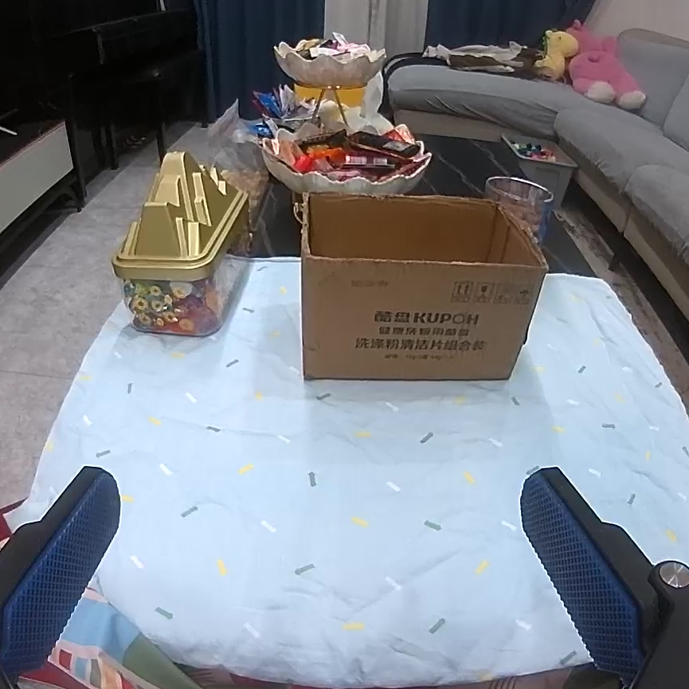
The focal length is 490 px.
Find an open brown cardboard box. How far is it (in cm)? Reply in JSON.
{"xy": [418, 289], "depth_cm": 44.1}
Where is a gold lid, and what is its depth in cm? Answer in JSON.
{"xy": [181, 253], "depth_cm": 51.4}
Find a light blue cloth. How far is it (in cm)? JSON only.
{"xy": [366, 468], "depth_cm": 43.4}
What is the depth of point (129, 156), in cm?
228.8
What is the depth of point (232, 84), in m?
2.584
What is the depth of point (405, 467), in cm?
43.4
